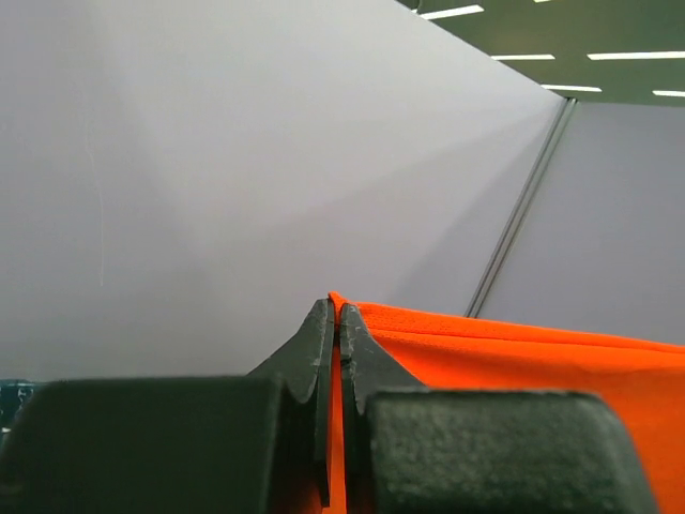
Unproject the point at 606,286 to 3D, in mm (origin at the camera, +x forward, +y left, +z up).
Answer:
(946, -600, -58)

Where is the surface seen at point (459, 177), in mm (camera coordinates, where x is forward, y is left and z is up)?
(1034, -287, 208)

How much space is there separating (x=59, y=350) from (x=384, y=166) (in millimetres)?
775

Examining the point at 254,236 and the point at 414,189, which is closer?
the point at 254,236

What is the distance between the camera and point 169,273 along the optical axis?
2.768ft

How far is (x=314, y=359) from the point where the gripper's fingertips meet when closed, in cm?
5.7

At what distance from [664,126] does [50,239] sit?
126.4 centimetres

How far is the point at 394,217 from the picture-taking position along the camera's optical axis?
100.6cm

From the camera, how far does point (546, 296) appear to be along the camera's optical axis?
1.065m

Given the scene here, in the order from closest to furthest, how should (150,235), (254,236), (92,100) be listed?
(92,100) → (150,235) → (254,236)

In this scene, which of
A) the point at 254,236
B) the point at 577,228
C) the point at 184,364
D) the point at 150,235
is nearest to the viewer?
the point at 150,235

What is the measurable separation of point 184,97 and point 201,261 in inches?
12.51

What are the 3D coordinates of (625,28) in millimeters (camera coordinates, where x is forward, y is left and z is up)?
(667, -454, 375)

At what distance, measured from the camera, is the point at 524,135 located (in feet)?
3.484

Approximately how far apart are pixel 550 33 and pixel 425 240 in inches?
20.14

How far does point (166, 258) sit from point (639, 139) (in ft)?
3.515

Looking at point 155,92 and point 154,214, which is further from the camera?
point 154,214

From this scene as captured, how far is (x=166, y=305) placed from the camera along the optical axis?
0.871 m

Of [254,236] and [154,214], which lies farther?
[254,236]

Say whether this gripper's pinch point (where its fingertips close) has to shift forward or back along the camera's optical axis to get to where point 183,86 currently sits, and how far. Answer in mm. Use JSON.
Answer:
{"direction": "forward", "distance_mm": 565}

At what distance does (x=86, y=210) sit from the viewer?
28.97 inches

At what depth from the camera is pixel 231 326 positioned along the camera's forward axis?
95.2cm

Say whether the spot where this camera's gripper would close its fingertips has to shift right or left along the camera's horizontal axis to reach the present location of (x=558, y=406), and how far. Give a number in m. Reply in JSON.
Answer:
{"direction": "right", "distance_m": 0.019}

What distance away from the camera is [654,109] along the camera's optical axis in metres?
0.930

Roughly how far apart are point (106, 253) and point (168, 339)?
9.20 inches

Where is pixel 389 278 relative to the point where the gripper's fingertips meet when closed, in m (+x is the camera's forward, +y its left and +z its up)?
(0.929, -0.118, -0.027)

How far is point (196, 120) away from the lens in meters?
0.745
